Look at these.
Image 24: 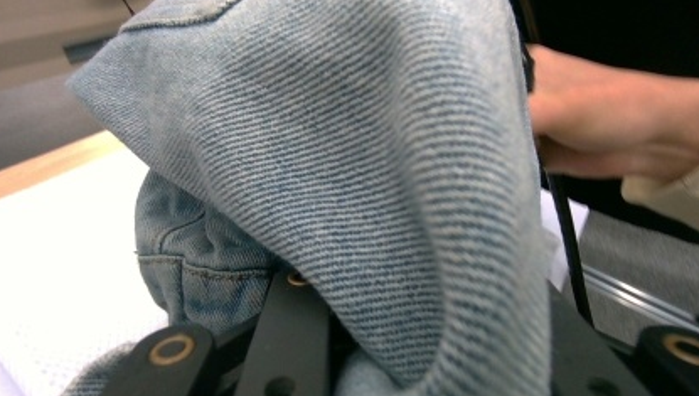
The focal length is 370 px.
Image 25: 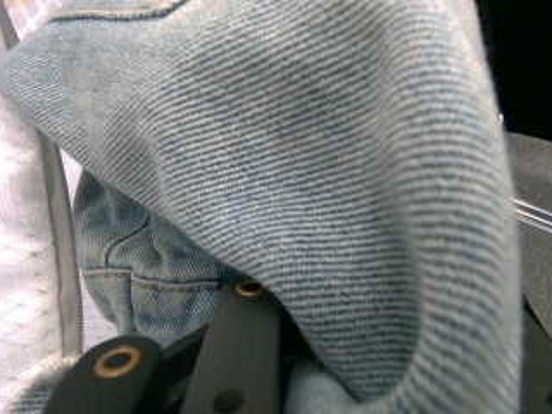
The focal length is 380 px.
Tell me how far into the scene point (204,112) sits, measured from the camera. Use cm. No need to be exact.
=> 8 cm
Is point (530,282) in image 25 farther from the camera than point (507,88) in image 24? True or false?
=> true
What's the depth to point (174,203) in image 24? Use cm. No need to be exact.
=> 10 cm
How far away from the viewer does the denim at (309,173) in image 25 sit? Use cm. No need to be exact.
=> 7 cm
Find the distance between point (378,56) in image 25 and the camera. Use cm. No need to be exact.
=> 6 cm
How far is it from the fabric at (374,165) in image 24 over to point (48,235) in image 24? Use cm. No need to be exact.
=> 40 cm
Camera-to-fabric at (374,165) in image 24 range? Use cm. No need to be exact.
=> 7 cm
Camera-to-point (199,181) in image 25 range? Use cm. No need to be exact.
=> 8 cm
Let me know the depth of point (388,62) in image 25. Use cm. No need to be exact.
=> 6 cm
